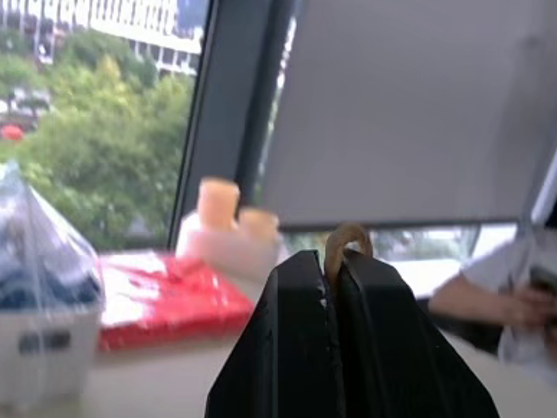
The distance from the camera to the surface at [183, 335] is twenty-four inches.
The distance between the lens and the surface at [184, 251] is thirty-two inches.
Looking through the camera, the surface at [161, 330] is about twenty-three inches away.
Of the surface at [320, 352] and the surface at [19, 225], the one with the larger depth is the surface at [19, 225].
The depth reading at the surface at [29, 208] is nineteen inches.
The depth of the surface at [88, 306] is eighteen inches.
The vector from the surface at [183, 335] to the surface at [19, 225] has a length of eight inches.
